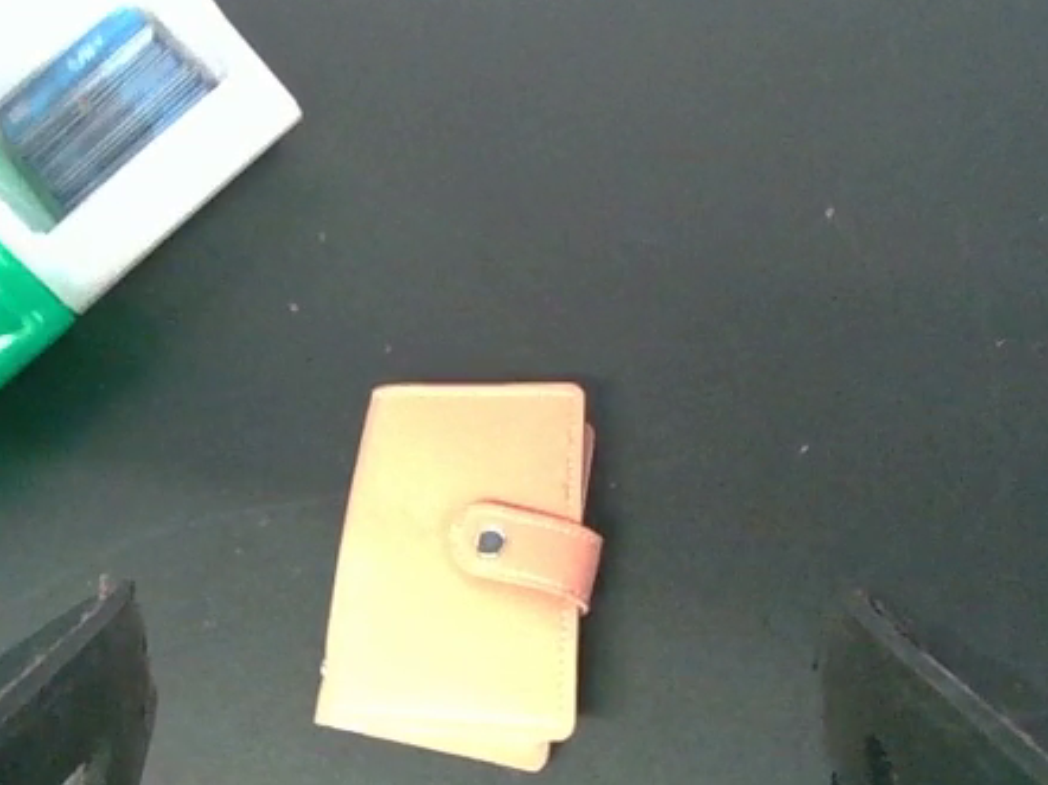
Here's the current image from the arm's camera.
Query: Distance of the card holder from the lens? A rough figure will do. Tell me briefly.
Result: From where the picture was taken, the card holder is about 11in away.
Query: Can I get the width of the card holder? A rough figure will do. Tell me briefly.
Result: The width across the card holder works out to 3in.
